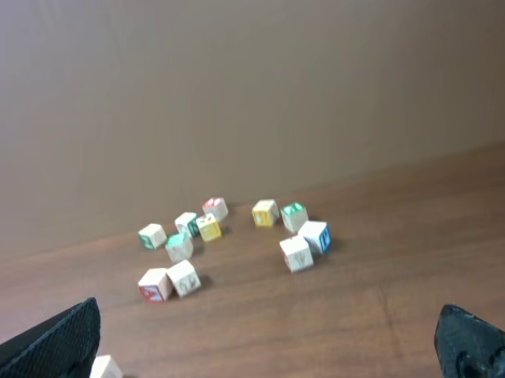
I need to line up with the bee cube at (294, 246). How far sideways, in centimeters? A rough figure will do.
Answer:
Roughly 3 cm right for the bee cube at (294, 246).
The bee cube at (294, 246) — how far ahead of the fingertips along the approach axis, in centimeters? A rough figure will do.
Answer:
Approximately 29 cm.
